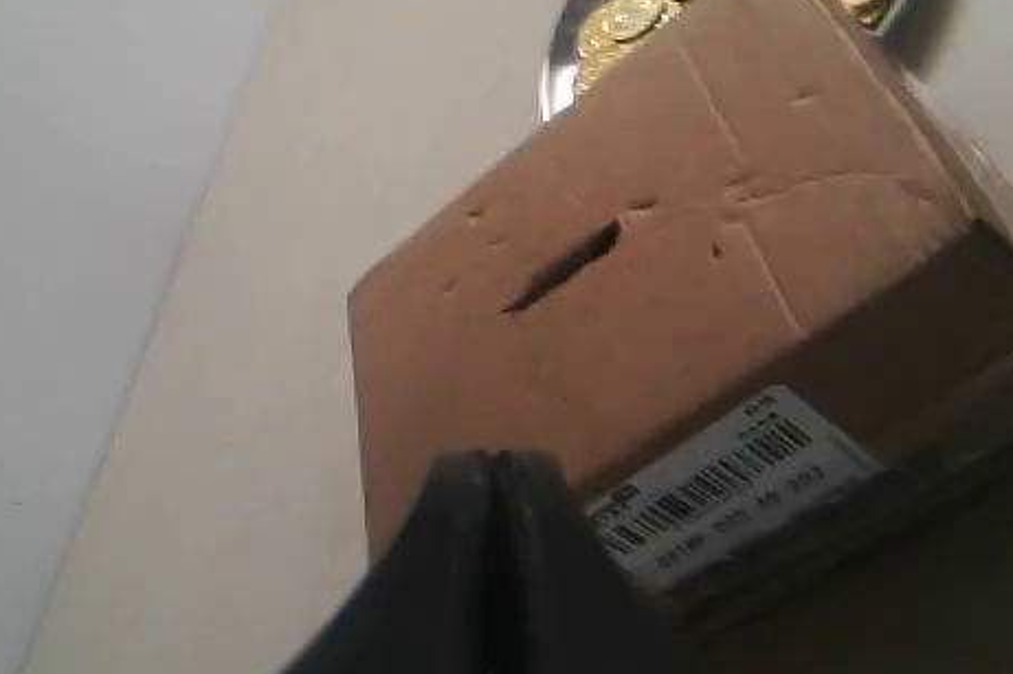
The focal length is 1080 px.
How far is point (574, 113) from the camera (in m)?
0.353
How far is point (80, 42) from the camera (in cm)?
76.0
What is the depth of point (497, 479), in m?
0.107
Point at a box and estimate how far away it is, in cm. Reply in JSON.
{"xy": [732, 290], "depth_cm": 27.1}
